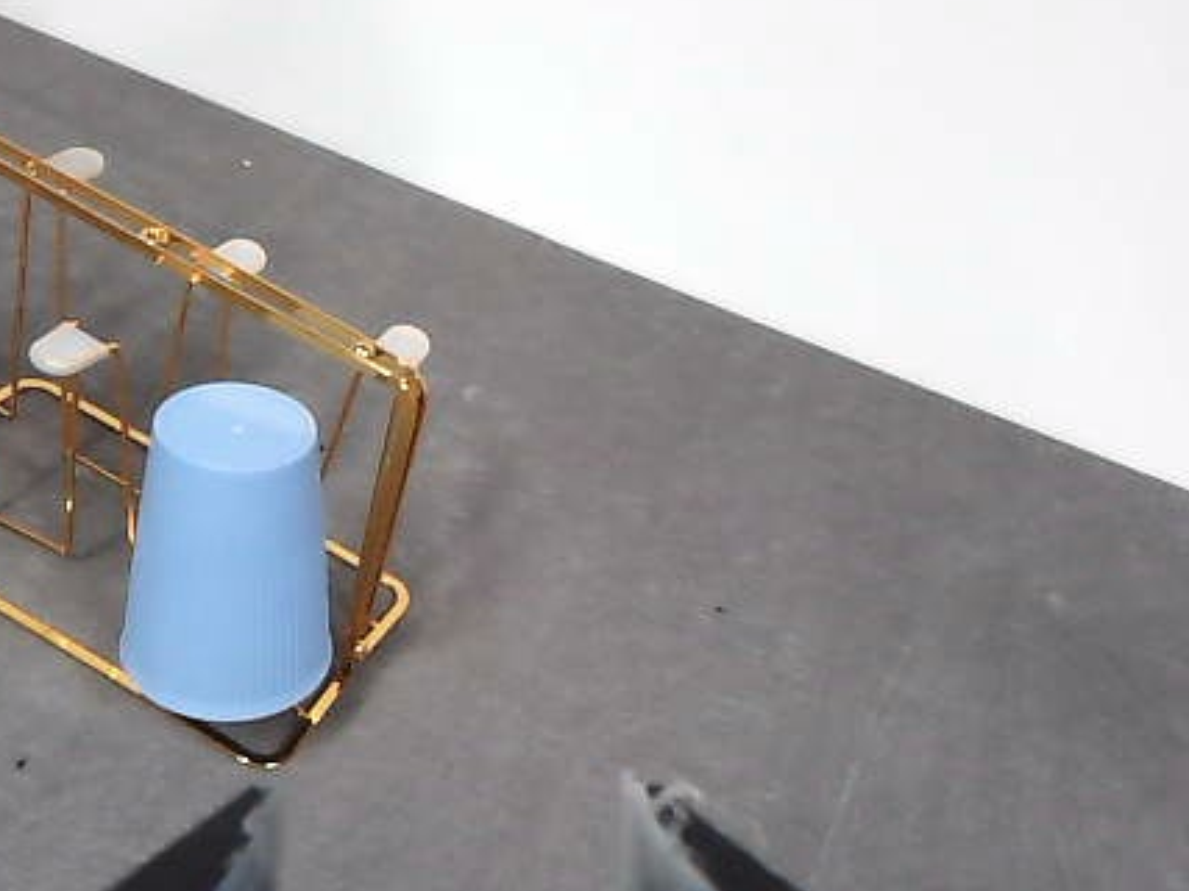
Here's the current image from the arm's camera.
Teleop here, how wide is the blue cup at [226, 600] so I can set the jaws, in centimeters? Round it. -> 7 centimeters.
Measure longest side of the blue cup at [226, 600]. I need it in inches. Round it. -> 5 inches.
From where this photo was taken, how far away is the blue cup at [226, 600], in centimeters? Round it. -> 44 centimeters.
